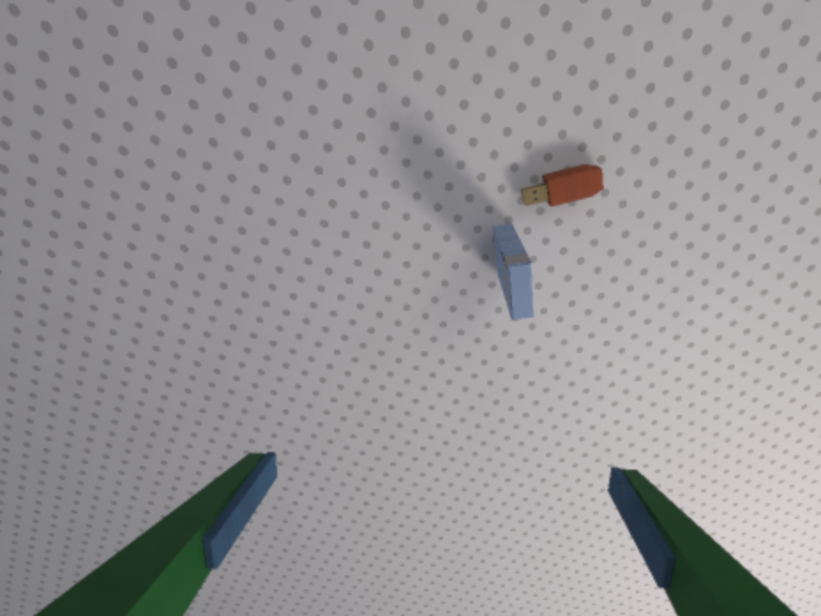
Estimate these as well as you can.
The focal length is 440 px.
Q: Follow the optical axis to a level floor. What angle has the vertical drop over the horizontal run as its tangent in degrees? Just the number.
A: 62
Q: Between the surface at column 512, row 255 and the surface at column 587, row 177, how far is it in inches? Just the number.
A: 2
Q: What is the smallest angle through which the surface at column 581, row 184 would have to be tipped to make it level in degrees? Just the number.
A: 0
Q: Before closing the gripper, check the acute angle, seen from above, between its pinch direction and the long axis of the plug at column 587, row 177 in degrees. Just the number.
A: 16
